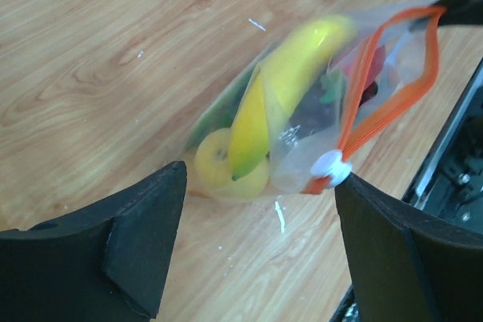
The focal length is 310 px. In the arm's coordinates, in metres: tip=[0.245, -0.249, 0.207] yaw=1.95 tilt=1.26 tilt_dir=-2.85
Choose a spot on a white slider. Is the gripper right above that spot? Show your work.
White slider: at (329, 165)
Going straight down, the gripper lands at: (208, 215)
Offset right in the image: about 0.029 m
Offset up in the image: about 0.002 m
Image right, in the arm's axes = (cos(yaw), sin(yaw)) = (cos(1.95), sin(1.95)) = (-0.370, 0.929)
Image up, in the arm's axes = (-sin(yaw), cos(yaw)) = (-0.929, -0.370)
Move = offset right * image right + offset up * image up = 0.029 * (-0.370, 0.929) + 0.002 * (-0.929, -0.370) = (-0.013, 0.026) m
Goal = tip + move = (0.245, -0.249) + (-0.013, 0.026) = (0.232, -0.223) m
Length of the move = sqrt((-0.013)^2 + 0.026^2) = 0.029 m
Lined up (within 0.02 m)? 0.029 >= 0.02, so no
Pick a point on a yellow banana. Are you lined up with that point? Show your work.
Yellow banana: at (290, 70)
Going straight down, the gripper lands at: (208, 215)
Offset right in the image: about 0.031 m
Offset up in the image: about 0.085 m
Image right, in the arm's axes = (cos(yaw), sin(yaw)) = (cos(1.95), sin(1.95)) = (-0.370, 0.929)
Image up, in the arm's axes = (-sin(yaw), cos(yaw)) = (-0.929, -0.370)
Move = offset right * image right + offset up * image up = 0.031 * (-0.370, 0.929) + 0.085 * (-0.929, -0.370) = (-0.090, -0.003) m
Goal = tip + move = (0.245, -0.249) + (-0.090, -0.003) = (0.155, -0.252) m
Length of the move = sqrt((-0.090)^2 + (-0.003)^2) = 0.090 m
Lined up (within 0.02 m)? 0.090 >= 0.02, so no
